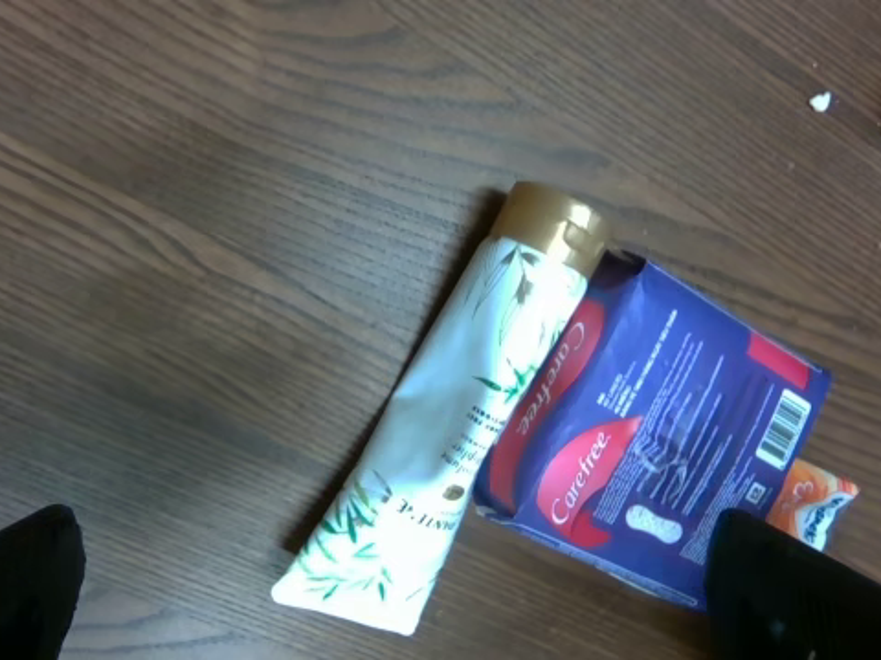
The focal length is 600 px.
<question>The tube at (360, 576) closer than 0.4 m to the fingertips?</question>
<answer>yes</answer>
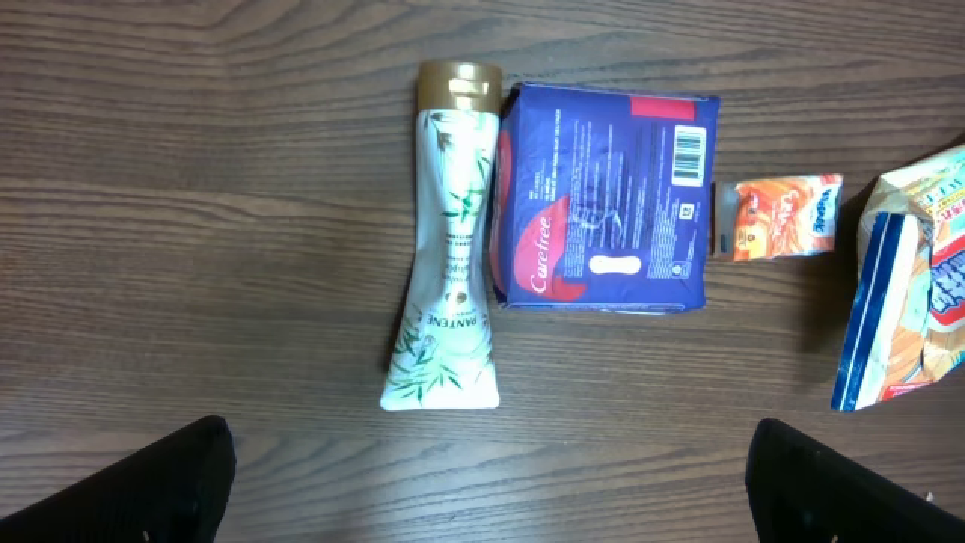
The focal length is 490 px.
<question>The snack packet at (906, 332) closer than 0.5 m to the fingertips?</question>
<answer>yes</answer>
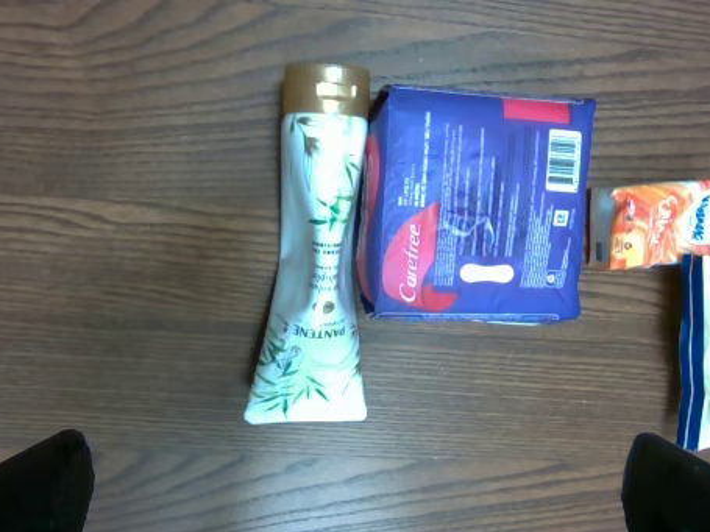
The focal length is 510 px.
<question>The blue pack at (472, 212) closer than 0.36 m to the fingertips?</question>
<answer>yes</answer>
